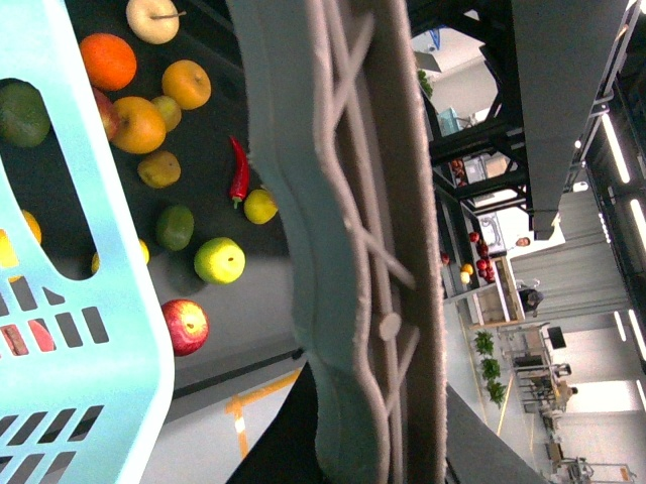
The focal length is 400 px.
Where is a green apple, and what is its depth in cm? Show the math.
Position in the image: (218, 262)
Endpoints: (194, 260), (244, 260)
Apparent size = 244 - 194 = 50 px
Actual size ≈ 8.1 cm
Distance from the camera = focal length * actual size / apparent size = 400 * 8.1 / 50 = 64.8 cm
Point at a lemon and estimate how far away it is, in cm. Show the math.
Position in the image: (159, 170)
Endpoints: (142, 179), (177, 161)
Apparent size = sqrt((177 - 142)^2 + (179 - 161)^2) = 39 px
Actual size ≈ 5.9 cm
Distance from the camera = focal length * actual size / apparent size = 400 * 5.9 / 39 = 60.5 cm
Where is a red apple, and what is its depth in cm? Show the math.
Position in the image: (187, 320)
Endpoints: (180, 299), (195, 349)
Apparent size = sqrt((195 - 180)^2 + (349 - 299)^2) = 52 px
Actual size ≈ 7.4 cm
Distance from the camera = focal length * actual size / apparent size = 400 * 7.4 / 52 = 56.9 cm
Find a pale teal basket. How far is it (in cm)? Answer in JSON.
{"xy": [108, 383], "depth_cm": 22.9}
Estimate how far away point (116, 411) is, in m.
0.214
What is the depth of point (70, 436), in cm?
21.0
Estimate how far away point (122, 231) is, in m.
0.203
